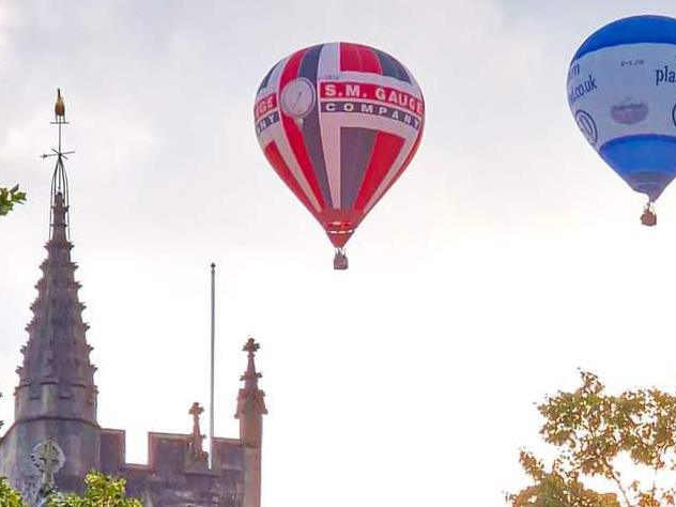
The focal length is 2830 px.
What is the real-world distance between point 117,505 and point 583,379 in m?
30.6

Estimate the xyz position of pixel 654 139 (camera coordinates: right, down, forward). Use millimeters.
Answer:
(8867, -3196, 79237)

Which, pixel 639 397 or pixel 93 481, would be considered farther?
pixel 639 397

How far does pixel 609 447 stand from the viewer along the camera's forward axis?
7344 cm

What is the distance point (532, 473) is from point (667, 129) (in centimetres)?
1223

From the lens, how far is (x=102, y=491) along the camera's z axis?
45.4 meters

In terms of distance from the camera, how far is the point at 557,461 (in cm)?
7283

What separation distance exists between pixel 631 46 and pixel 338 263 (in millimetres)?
10310

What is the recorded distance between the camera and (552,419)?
73.3 metres

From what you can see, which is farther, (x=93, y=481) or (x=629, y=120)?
(x=629, y=120)

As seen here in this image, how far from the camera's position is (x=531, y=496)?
234ft

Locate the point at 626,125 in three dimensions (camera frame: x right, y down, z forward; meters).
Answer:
(8.09, -3.59, 79.24)

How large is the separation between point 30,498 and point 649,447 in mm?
17979

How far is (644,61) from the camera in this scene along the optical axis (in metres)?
79.4

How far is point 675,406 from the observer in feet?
243

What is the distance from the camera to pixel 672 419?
243ft

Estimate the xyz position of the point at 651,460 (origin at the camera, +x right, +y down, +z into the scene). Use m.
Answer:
(8.19, 5.40, 73.68)

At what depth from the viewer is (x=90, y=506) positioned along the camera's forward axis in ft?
146

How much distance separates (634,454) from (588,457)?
140 centimetres

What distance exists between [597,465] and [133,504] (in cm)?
2919
